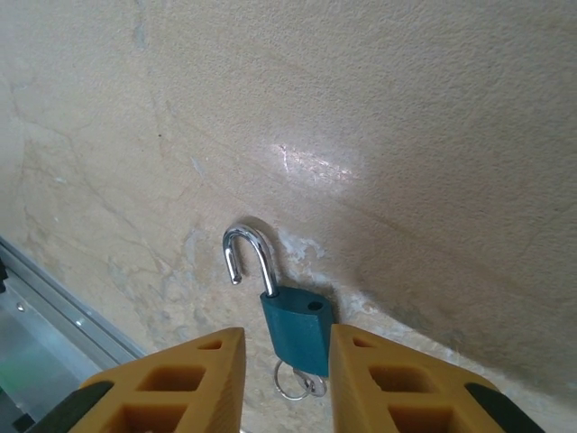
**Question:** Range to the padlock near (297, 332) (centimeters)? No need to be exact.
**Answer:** ~11 centimeters

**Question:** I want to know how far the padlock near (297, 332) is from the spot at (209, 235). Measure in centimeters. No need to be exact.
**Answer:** ~5 centimeters

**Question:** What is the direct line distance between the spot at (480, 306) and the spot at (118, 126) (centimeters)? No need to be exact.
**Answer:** ~14 centimeters

